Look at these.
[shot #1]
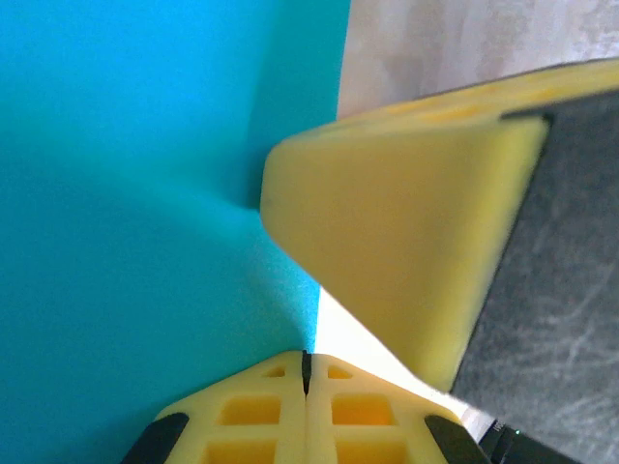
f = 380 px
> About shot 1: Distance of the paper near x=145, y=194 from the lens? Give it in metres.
0.054 m.
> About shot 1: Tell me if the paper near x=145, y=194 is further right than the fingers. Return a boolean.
False
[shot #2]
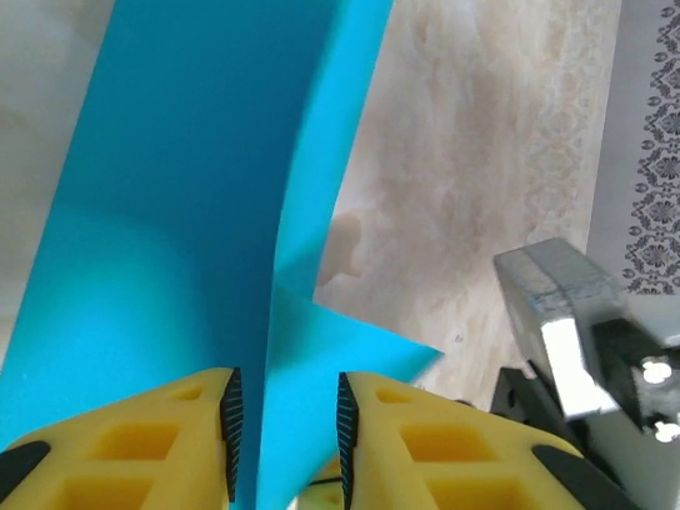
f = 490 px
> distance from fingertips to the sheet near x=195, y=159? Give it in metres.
0.067 m.
